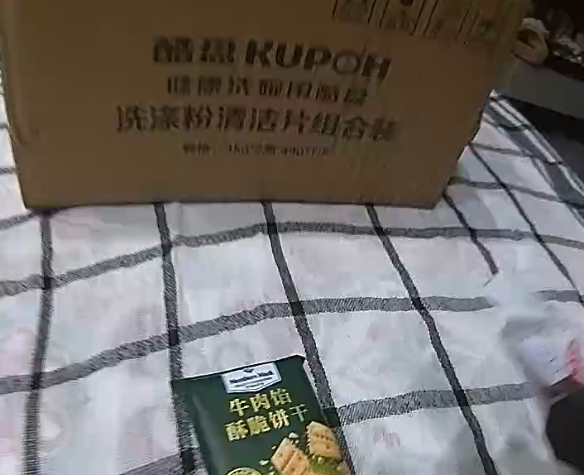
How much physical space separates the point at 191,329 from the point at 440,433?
11.1cm

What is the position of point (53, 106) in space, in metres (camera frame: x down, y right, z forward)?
(-0.064, -0.103, 0.205)

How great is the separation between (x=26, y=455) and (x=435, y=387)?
0.167 metres

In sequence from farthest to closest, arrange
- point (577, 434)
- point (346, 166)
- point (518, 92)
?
1. point (518, 92)
2. point (346, 166)
3. point (577, 434)

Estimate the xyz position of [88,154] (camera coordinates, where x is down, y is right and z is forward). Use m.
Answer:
(-0.044, -0.095, 0.228)

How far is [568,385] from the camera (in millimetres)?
115

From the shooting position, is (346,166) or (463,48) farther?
(346,166)

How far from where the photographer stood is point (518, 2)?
206mm

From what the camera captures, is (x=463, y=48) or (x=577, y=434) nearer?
(x=577, y=434)

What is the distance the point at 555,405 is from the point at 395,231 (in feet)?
0.568

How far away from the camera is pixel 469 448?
18.5 centimetres

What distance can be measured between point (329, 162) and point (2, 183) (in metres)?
0.183

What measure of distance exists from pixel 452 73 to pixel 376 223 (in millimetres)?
95

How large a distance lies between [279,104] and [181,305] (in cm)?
10.2

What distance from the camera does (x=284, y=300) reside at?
8.90 inches

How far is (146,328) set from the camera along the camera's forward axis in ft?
0.662

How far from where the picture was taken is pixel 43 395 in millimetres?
170

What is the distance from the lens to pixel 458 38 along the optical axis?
0.715 feet

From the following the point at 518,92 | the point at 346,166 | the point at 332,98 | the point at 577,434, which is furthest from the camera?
the point at 518,92

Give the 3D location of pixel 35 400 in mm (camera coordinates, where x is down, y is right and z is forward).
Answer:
(56, -98, 168)

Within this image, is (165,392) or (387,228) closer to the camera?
(165,392)

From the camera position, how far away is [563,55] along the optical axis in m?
2.047

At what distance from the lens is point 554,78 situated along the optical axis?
81.84 inches
